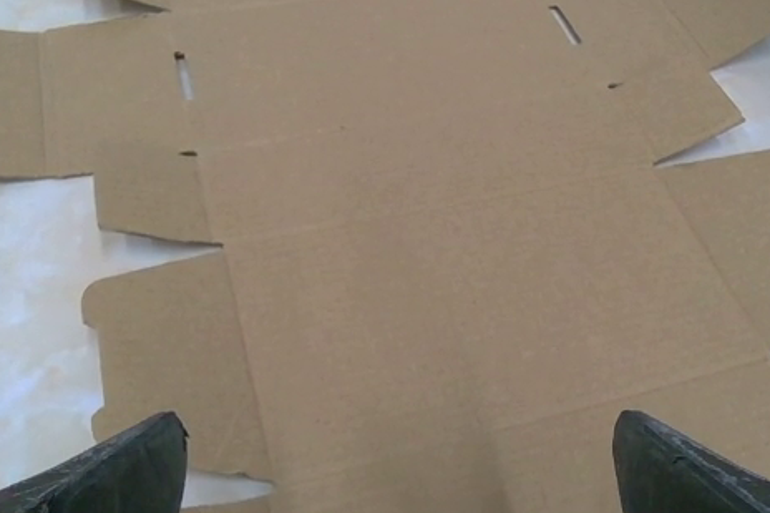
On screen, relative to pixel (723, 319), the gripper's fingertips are lower.
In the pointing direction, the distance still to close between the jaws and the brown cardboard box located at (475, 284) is 9 cm.
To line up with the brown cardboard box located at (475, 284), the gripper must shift right.
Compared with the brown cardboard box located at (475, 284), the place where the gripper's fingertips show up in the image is lower.
